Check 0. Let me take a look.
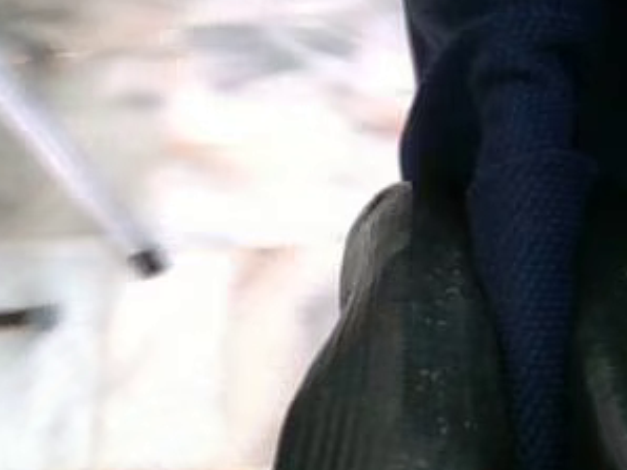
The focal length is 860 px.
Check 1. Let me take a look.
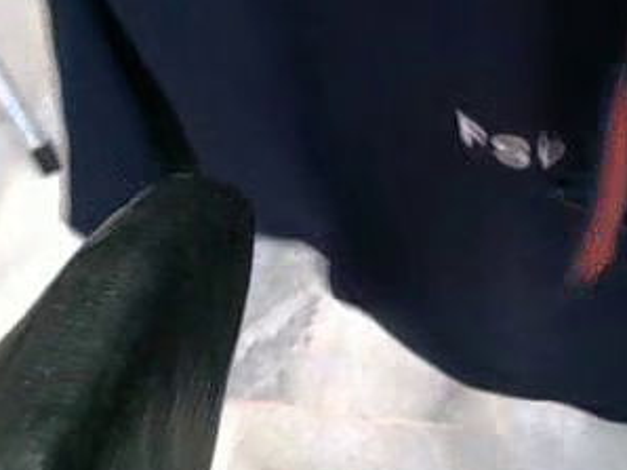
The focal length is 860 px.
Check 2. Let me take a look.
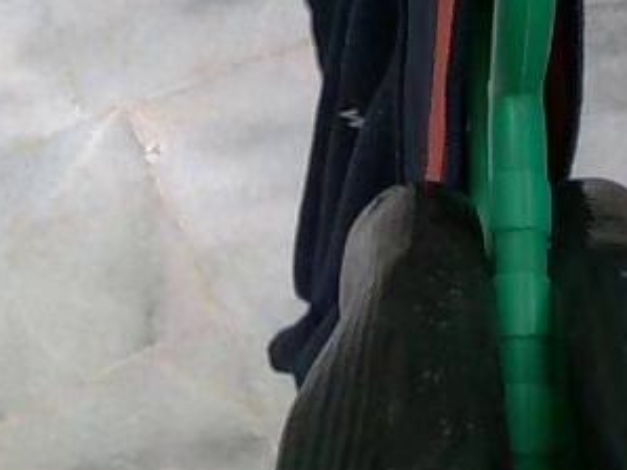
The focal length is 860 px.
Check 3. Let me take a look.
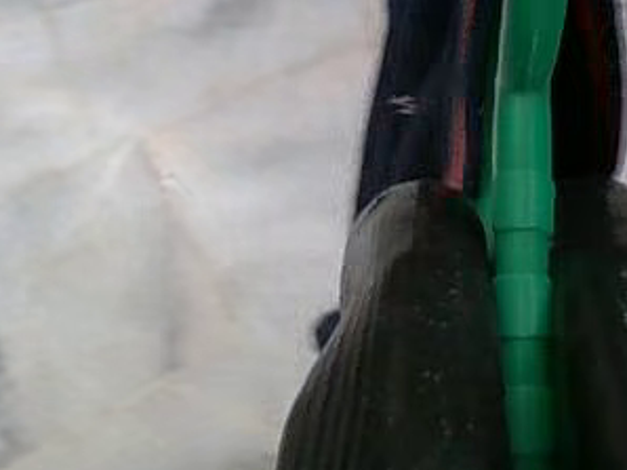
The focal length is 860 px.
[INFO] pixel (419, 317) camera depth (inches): 2.5
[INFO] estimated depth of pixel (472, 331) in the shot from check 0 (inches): 2.3
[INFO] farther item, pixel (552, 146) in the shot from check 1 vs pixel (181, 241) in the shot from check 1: pixel (552, 146) in the shot from check 1
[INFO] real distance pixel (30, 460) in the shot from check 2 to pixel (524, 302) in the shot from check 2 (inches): 31.0
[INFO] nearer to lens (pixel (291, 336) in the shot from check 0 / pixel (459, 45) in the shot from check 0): pixel (459, 45) in the shot from check 0
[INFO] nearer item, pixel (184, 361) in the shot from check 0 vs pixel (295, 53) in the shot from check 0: pixel (184, 361) in the shot from check 0
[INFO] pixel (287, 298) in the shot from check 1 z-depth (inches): 35.4
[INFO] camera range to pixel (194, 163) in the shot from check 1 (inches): 12.4
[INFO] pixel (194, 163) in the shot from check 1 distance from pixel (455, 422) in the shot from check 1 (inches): 22.7
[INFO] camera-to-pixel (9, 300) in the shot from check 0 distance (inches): 41.3
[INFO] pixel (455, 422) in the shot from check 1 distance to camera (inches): 32.4
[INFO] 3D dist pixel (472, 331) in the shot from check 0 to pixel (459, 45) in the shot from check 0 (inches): 1.1
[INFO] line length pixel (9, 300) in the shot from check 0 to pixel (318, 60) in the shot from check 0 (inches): 18.3
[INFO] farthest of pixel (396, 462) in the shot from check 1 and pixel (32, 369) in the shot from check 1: pixel (396, 462) in the shot from check 1
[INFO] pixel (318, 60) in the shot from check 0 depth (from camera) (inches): 42.9
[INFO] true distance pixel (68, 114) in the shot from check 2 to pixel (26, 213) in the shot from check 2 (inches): 4.3
